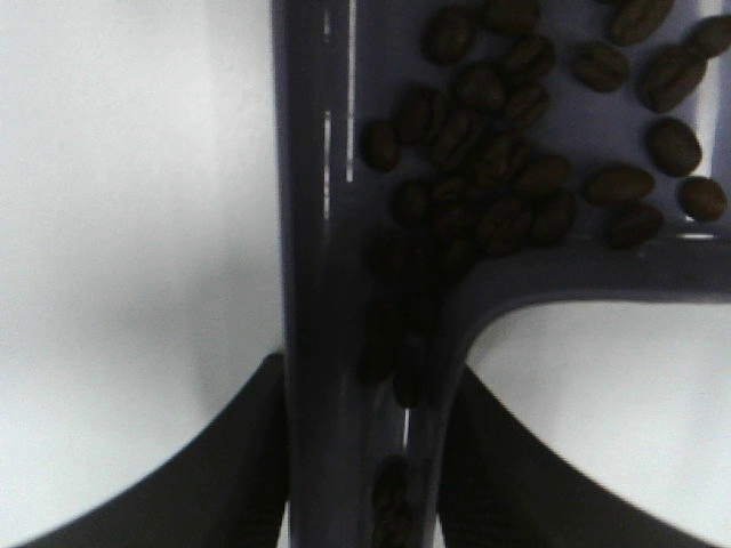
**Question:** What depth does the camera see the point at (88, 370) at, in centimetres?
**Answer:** roughly 10.9 centimetres

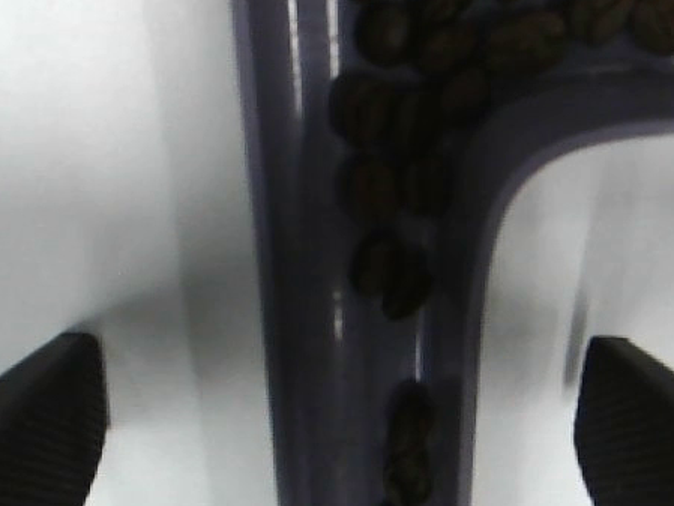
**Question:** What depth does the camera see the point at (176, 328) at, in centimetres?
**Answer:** roughly 12.2 centimetres

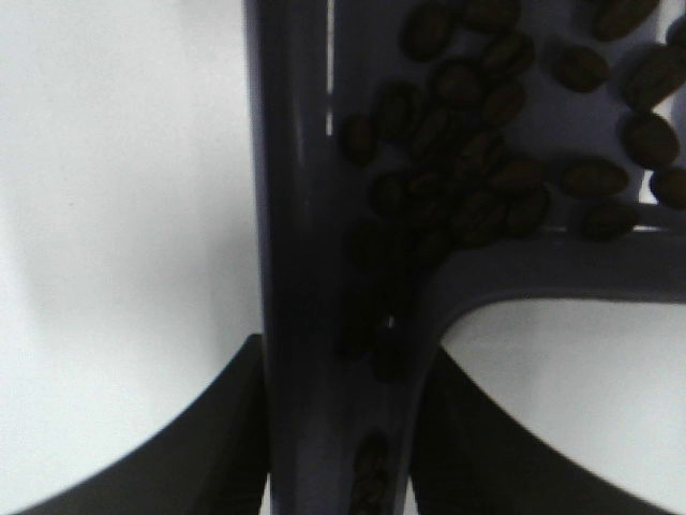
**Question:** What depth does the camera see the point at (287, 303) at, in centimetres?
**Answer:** roughly 11.9 centimetres

